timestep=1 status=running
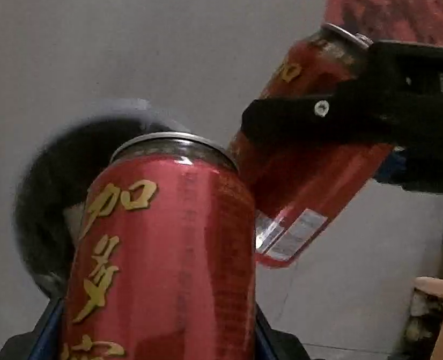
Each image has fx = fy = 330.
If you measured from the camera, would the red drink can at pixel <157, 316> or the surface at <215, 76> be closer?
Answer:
red drink can at pixel <157, 316>
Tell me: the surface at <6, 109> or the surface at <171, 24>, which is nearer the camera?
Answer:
surface at <6, 109>
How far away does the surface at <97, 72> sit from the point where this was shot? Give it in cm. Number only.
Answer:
50.4
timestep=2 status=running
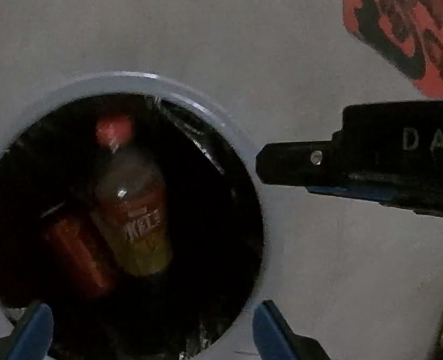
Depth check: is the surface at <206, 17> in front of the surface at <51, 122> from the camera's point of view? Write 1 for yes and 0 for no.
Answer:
0
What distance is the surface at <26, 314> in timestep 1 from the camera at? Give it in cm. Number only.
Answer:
45.8
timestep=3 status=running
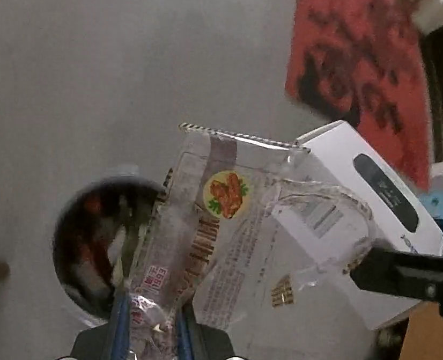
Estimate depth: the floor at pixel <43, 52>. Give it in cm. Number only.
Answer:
66.9
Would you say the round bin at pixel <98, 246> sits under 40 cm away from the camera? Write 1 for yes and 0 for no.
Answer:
0
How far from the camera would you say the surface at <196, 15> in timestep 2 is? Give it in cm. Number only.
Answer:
49.7
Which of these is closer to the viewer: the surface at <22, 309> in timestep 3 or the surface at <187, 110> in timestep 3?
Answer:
surface at <22, 309> in timestep 3
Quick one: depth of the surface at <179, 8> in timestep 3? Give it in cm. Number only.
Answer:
80.8
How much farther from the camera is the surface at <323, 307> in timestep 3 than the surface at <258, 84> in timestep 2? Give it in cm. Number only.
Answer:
28.1
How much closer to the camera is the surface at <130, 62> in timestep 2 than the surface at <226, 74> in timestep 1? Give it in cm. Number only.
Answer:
9.3
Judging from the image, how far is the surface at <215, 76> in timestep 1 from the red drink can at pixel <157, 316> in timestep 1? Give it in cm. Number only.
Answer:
53.1
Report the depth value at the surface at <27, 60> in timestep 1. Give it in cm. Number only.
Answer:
47.7
